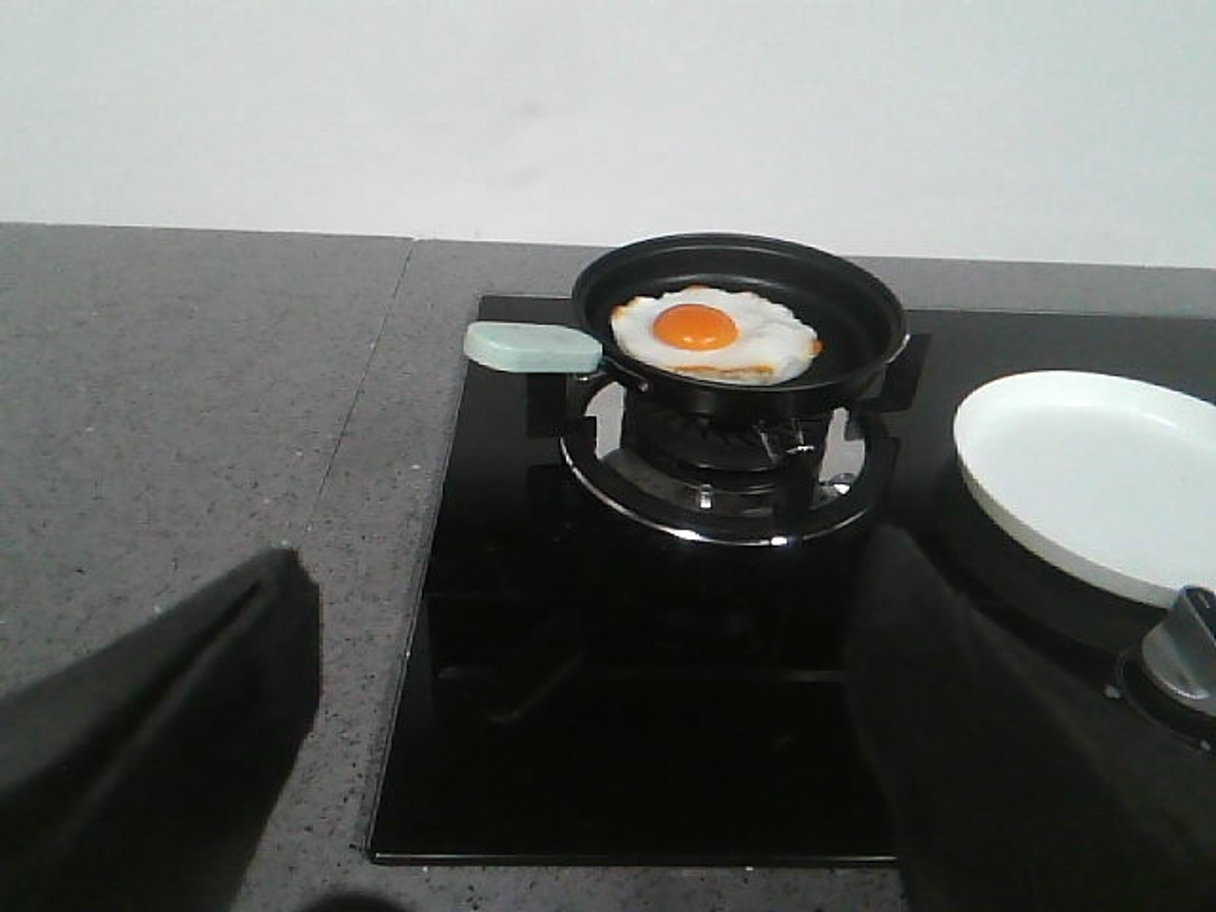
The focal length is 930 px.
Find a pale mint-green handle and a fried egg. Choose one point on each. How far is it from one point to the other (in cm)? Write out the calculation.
Pale mint-green handle: at (504, 346), depth ≈ 36.1 cm
Fried egg: at (707, 333), depth ≈ 46.1 cm
Offset across the image ≈ 9.0 cm
Depth offset = 46.1 - 36.1 = 10.0 cm
Total distance = sqrt(offset across the image^2 + depth offset^2) = sqrt(9.0^2 + 10.0^2) = 13.5 cm
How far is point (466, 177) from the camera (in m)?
0.696
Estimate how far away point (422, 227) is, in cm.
71.8
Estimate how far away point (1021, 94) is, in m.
0.676
